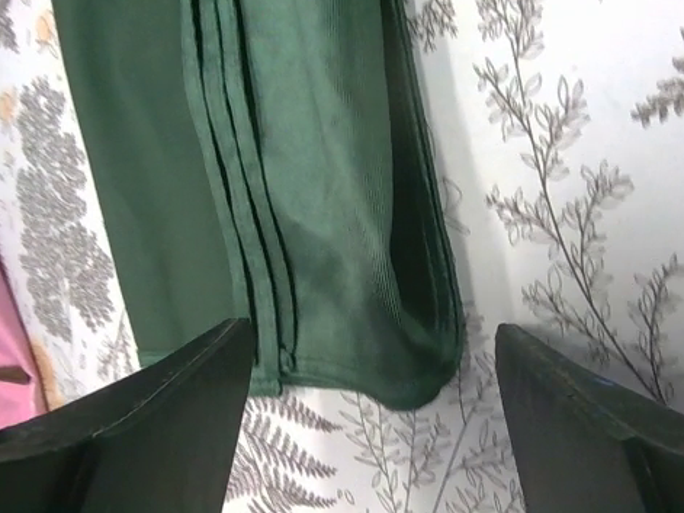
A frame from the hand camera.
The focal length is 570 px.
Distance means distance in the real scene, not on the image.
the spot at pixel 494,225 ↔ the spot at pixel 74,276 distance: 22.1 cm
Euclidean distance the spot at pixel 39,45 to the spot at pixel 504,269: 23.7 cm
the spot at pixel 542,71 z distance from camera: 13.2 cm
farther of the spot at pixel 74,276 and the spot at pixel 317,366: the spot at pixel 74,276
